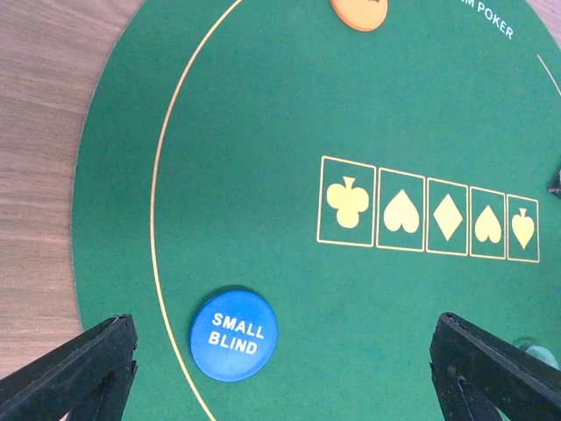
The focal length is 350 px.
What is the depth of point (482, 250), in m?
0.272
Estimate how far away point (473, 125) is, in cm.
28.1
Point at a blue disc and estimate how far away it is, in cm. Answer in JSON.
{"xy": [234, 326], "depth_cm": 18.5}
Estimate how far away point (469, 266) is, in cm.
26.5
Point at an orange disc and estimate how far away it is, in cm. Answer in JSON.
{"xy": [363, 15], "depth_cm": 24.1}
